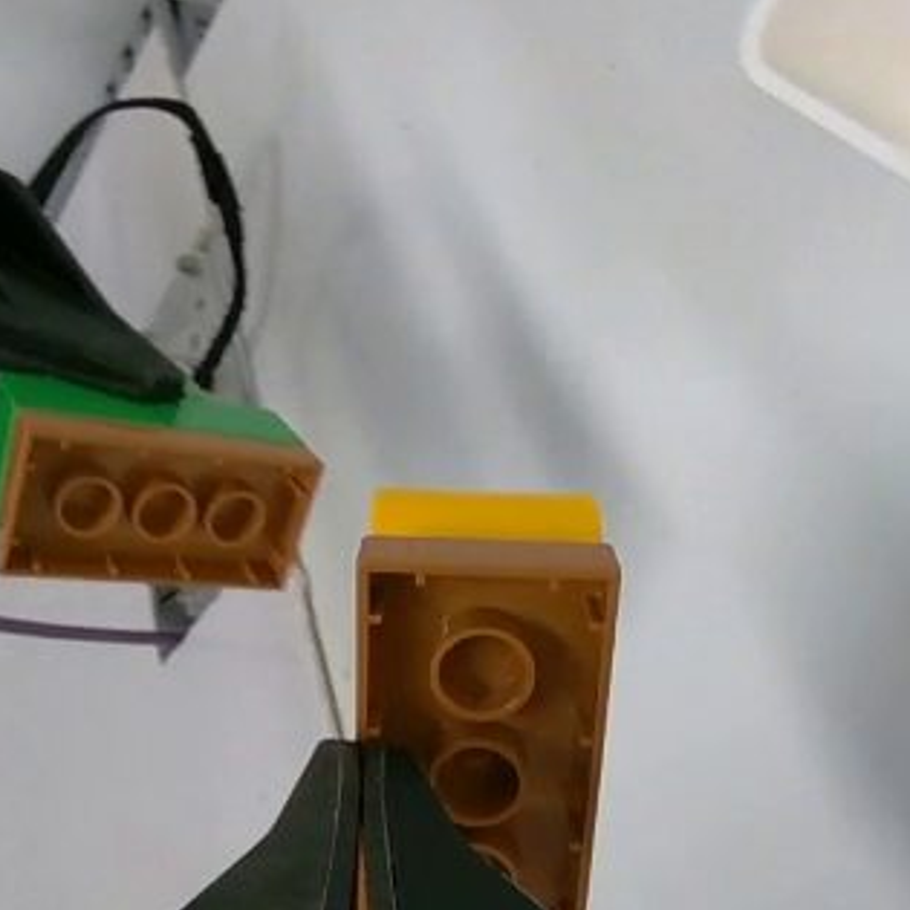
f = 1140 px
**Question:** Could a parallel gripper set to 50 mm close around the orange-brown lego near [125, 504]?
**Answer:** yes

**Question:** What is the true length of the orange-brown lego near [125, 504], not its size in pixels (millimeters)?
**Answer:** 57 mm

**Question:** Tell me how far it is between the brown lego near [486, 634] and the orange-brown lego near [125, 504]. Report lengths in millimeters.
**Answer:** 108 mm

